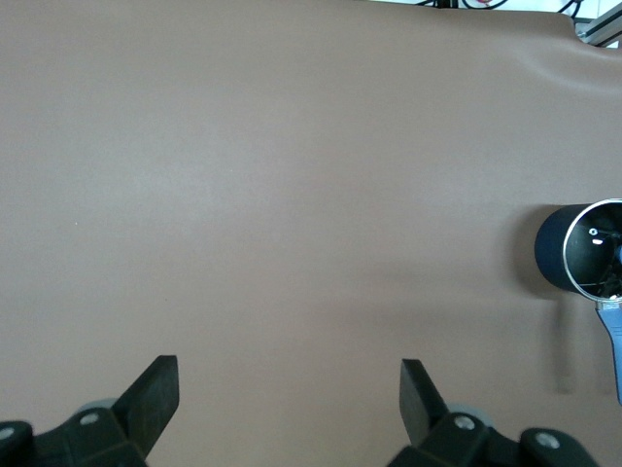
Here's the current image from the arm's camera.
**Is the separation between the pot near (578, 248) and the camera under 100 centimeters?**
Yes

**Depth reading at the point at (260, 66) (cm)? Digits only.**
66

**Find the depth of the point at (349, 331). I need it in cm. Digits only.**
69

**Could you estimate how far the point at (271, 372) is from the camera (cm)? Digits only.**
69

**What depth would a depth sensor at the camera report for the point at (19, 187) (cm)? Digits only.**
66

